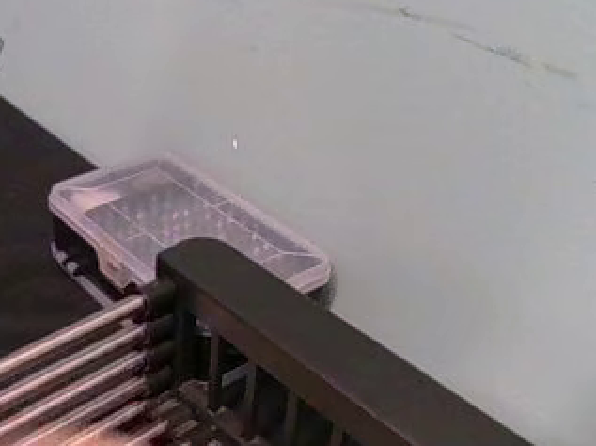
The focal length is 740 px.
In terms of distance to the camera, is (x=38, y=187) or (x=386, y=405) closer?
(x=386, y=405)

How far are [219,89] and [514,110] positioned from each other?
0.18 metres

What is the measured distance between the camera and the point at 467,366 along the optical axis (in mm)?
358

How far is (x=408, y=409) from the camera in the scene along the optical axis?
25.4 cm

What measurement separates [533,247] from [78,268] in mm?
247

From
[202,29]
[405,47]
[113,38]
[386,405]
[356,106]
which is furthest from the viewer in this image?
[113,38]

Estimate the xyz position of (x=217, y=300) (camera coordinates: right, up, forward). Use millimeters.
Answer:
(-33, -31, 294)

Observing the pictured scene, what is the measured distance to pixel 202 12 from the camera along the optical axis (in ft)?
1.37

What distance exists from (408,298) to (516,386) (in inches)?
2.52

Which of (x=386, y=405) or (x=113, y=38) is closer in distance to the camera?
(x=386, y=405)

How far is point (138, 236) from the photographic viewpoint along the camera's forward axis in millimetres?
392

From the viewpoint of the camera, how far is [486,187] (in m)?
0.32

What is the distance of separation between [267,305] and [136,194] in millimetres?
165

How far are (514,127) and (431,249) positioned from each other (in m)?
0.07

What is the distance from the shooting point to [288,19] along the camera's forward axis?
0.37m

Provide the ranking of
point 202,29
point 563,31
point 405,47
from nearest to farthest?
point 563,31 → point 405,47 → point 202,29

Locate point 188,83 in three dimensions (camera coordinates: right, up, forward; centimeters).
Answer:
(-6.6, 8.3, 44.7)

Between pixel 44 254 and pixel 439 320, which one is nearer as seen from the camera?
pixel 439 320

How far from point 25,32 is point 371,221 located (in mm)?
368

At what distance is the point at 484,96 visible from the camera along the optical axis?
310 millimetres

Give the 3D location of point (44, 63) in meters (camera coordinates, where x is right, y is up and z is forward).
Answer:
(-0.203, 0.128, 0.579)

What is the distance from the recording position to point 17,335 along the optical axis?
387 mm

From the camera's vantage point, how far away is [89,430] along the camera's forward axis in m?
0.32
